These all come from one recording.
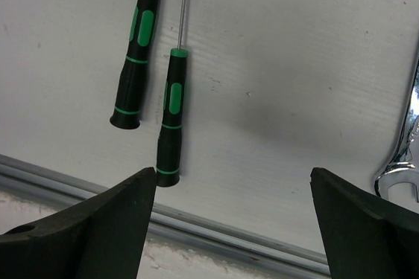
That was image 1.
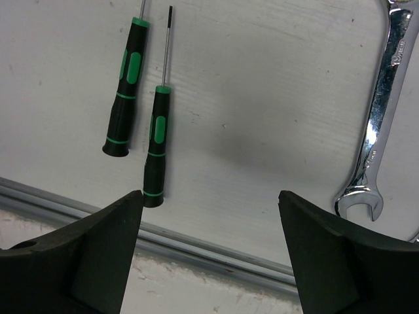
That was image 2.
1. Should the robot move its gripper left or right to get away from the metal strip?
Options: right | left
right
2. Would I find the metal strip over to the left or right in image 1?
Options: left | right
left
